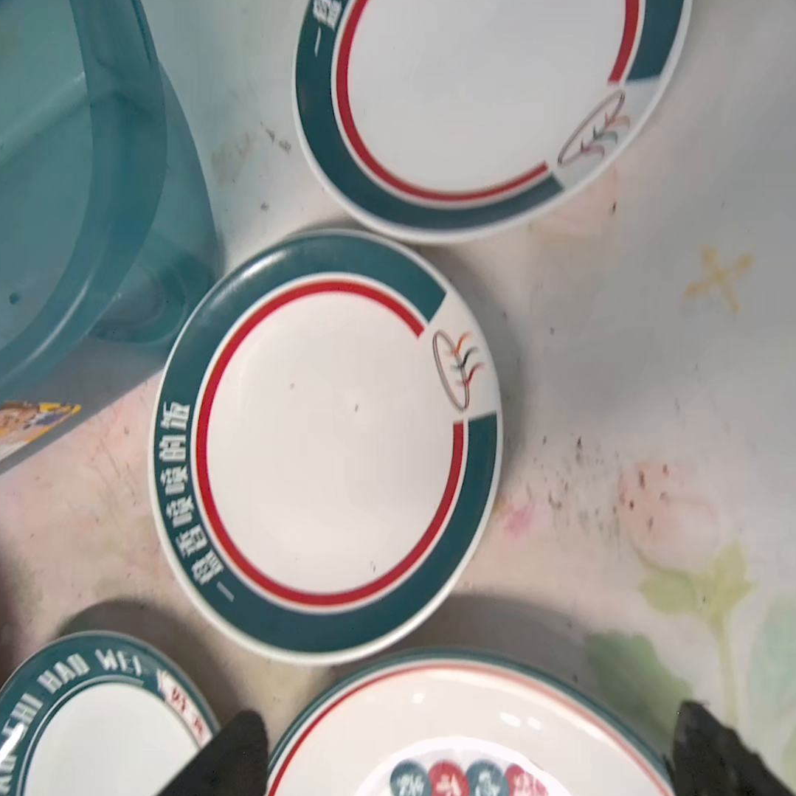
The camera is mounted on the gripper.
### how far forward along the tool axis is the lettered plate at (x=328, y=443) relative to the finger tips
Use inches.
6.3 in.

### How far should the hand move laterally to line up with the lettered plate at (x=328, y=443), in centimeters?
Left: 6.4 cm.

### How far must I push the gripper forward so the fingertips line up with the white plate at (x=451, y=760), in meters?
0.070 m.

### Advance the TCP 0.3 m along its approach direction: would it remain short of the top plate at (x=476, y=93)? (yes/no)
No.

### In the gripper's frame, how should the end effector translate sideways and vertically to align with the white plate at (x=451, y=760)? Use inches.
Left: 0.1 in, down: 4.7 in.

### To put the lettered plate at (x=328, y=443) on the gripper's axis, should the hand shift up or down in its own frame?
Down.

